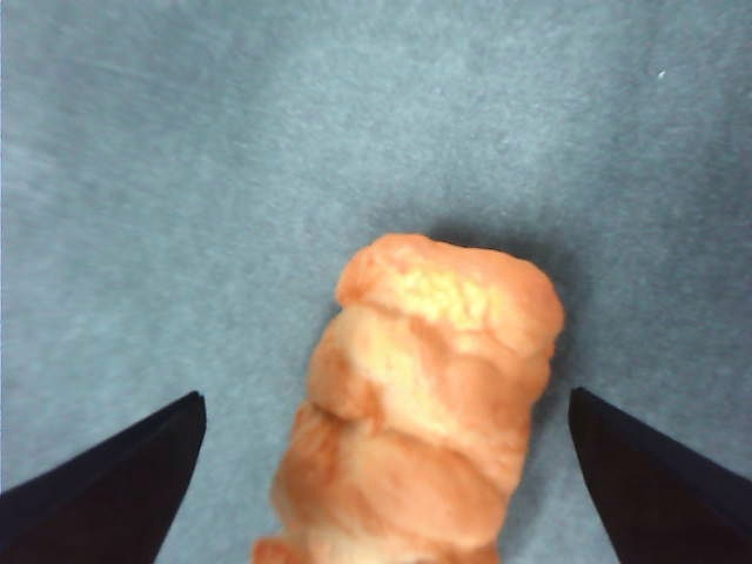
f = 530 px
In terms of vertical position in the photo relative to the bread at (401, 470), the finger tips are further up.
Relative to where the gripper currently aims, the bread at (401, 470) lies 0.2 cm right and 0.6 cm down.
